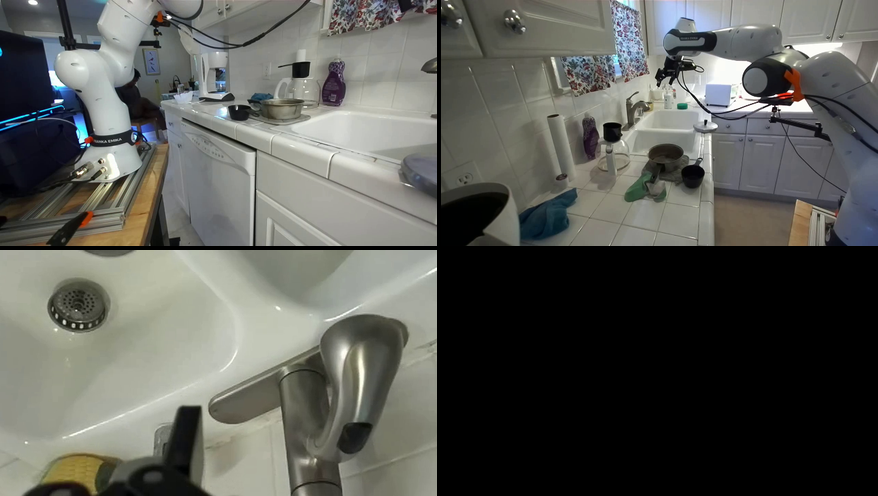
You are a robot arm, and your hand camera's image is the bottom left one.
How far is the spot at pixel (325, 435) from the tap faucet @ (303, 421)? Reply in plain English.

In the real scene, the spot at pixel (325, 435) and the tap faucet @ (303, 421) are separated by 0.163 meters, point to point.

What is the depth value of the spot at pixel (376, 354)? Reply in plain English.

The camera sees the spot at pixel (376, 354) at a depth of 0.310 meters.

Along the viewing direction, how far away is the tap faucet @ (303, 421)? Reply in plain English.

The distance between the lens and the tap faucet @ (303, 421) is 0.531 meters.

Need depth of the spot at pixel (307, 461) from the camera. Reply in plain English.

The photo places the spot at pixel (307, 461) at a depth of 0.495 meters.

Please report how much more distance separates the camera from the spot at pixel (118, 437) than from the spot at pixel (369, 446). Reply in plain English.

The front-to-back separation from the spot at pixel (369, 446) back to the spot at pixel (118, 437) is 0.135 meters.

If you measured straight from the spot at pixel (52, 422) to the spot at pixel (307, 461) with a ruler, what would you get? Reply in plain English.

As the crow flies, the spot at pixel (52, 422) to the spot at pixel (307, 461) is 0.390 meters.

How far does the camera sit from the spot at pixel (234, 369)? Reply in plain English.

Seen from the camera, the spot at pixel (234, 369) lies at a depth of 0.606 meters.

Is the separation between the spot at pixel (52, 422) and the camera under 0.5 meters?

nope

